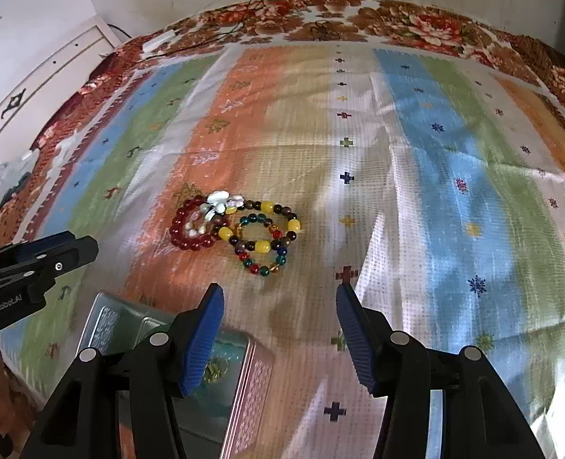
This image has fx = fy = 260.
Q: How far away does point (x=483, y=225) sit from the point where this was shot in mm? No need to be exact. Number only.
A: 214
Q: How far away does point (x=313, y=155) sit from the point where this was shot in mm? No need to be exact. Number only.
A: 294
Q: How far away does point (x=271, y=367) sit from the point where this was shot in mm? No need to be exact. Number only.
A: 172
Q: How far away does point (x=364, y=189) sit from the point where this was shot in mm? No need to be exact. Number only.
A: 260
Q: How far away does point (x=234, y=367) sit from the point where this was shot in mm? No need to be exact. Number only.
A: 183
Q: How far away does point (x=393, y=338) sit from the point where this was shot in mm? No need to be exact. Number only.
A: 75
